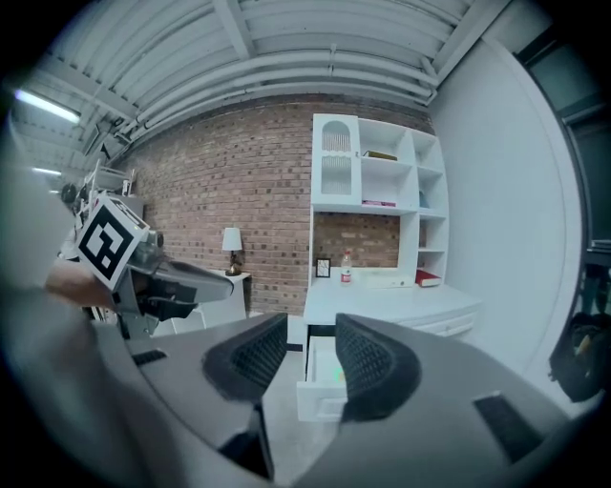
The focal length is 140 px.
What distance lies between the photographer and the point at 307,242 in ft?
3.84

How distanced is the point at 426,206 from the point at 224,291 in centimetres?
137.5

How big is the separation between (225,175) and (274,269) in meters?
0.98

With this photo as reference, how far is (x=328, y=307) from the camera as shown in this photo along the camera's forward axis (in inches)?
24.55

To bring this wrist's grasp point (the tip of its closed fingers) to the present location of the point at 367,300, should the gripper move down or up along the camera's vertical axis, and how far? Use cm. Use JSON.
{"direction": "down", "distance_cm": 24.7}

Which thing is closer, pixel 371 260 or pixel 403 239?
pixel 403 239

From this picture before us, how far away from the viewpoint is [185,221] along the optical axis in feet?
3.98

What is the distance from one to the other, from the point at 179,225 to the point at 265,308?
1262 millimetres

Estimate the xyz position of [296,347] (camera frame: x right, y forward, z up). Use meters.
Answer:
(-0.125, 1.180, -0.987)

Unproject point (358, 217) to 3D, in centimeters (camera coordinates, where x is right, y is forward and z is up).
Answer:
(40.1, 114.2, 20.5)

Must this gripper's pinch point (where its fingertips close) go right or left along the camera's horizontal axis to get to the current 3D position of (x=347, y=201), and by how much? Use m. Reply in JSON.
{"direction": "right", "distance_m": 0.227}

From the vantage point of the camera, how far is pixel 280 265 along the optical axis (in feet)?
3.90

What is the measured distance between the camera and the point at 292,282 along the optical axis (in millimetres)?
1192

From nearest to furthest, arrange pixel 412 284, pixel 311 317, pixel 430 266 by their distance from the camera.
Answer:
pixel 311 317
pixel 412 284
pixel 430 266

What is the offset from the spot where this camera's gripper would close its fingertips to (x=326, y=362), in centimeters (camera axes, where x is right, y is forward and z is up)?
(7.7, 37.9, -43.6)

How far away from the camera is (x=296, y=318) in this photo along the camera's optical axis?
3.872 feet

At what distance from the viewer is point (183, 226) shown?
1.22 metres

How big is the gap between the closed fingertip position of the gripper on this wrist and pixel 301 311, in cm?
123.1

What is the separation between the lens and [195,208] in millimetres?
1203

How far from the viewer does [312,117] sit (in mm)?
1115

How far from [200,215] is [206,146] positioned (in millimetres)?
764

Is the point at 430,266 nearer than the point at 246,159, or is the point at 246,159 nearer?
the point at 430,266

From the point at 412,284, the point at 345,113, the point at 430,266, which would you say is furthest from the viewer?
the point at 345,113

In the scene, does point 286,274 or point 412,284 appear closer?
point 412,284

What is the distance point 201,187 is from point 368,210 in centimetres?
153.6

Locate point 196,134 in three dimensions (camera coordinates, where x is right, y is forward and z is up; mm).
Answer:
(-1306, 1169, 1245)

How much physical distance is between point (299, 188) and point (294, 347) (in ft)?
4.73
